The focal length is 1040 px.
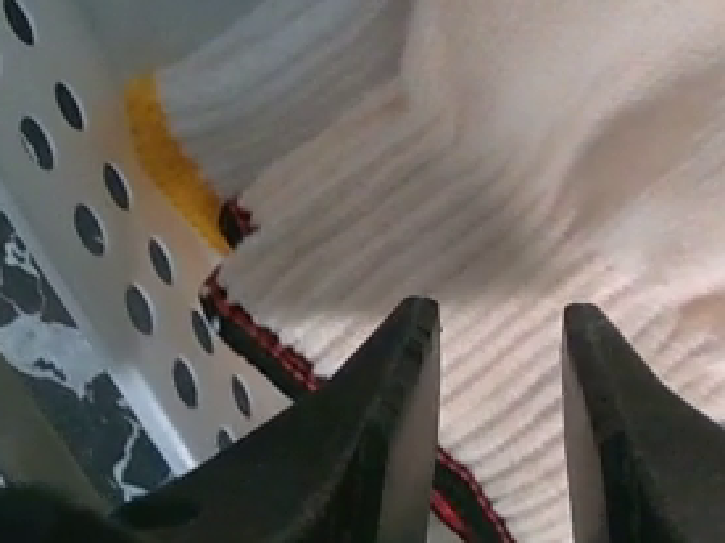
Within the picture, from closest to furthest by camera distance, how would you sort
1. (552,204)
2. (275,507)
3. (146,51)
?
(275,507), (552,204), (146,51)

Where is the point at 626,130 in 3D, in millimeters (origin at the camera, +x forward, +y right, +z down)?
(152, 40, -21)

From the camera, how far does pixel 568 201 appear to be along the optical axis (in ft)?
0.51

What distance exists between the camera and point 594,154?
0.502ft

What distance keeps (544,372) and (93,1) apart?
0.10 m

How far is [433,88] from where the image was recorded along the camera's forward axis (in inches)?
5.97

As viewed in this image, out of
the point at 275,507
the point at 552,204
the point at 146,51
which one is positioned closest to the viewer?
the point at 275,507

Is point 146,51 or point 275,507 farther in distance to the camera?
point 146,51

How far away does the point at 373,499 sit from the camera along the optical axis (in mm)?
85

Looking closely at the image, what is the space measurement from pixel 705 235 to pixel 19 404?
0.326 ft

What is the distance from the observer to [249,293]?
0.531 ft

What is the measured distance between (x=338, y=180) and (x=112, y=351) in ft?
0.13

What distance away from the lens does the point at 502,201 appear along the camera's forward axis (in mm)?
155

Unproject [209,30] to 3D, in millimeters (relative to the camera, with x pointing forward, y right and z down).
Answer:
(180, -26, -42)

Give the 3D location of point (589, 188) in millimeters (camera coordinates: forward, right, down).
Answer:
(154, 35, -13)

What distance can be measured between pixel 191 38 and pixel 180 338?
0.05 metres

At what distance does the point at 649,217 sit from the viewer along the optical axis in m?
0.15

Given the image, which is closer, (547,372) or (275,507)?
(275,507)

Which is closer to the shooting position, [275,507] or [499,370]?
[275,507]

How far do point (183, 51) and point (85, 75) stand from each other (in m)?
0.02

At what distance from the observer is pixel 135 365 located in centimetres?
15.7

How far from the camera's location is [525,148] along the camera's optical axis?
15.3 cm

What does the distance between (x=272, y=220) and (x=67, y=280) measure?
3.1 cm
